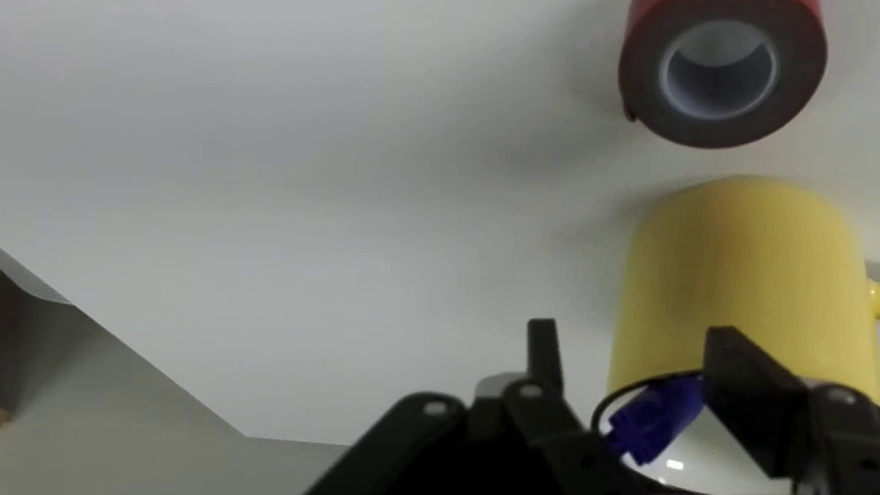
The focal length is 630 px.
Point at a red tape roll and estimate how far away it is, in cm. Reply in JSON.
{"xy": [725, 42], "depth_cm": 18.6}
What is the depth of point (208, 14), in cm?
21.4
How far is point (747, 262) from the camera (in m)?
0.21
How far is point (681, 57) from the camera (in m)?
0.19
